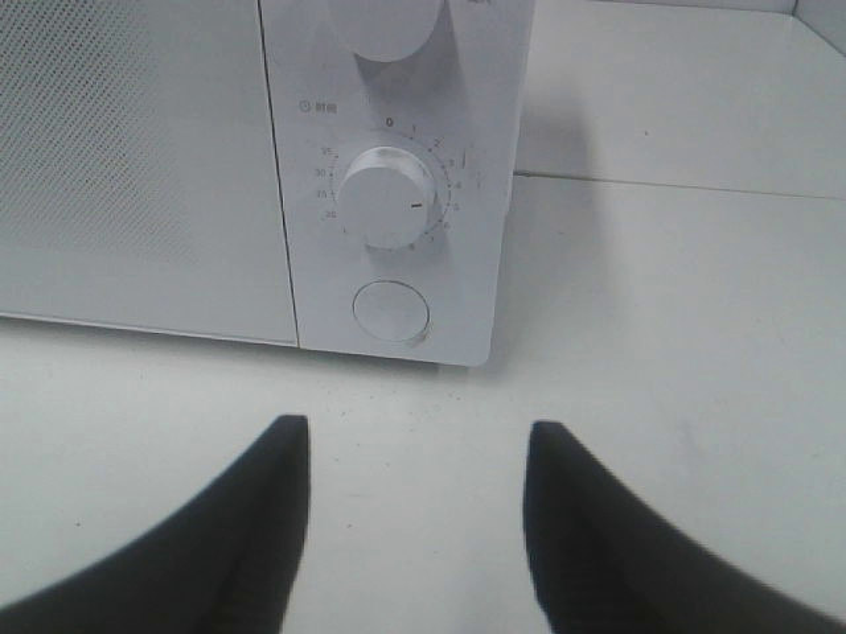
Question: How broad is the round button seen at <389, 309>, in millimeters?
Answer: 34 mm

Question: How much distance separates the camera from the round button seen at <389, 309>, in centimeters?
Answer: 29.6 cm

